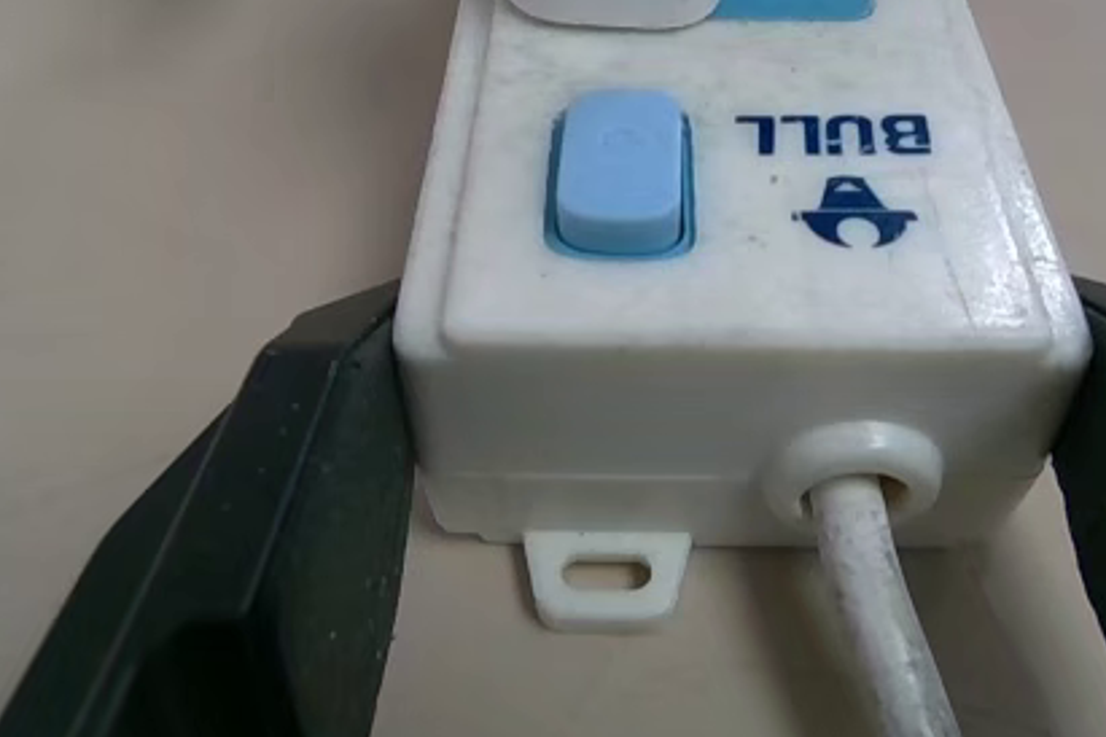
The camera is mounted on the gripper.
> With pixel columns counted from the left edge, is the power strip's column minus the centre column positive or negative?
positive
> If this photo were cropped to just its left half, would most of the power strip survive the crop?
no
